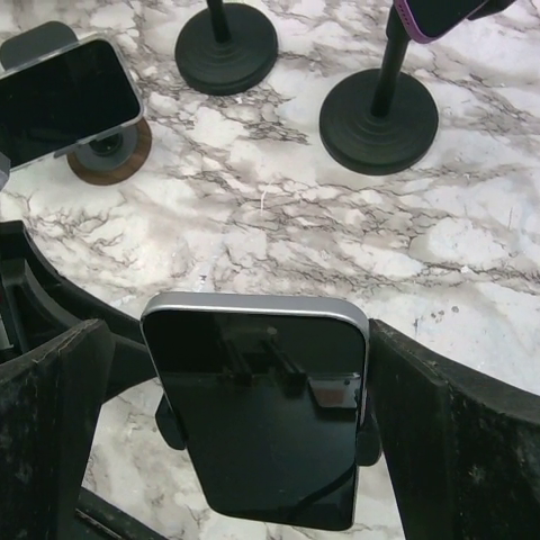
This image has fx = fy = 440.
Q1. Judged from the camera's view, is the sentence 'the purple phone is not on the gripper's right' false or true?
A1. false

Q2. Would turning the camera to the right make the purple phone drift toward the edge of the frame?
A2. no

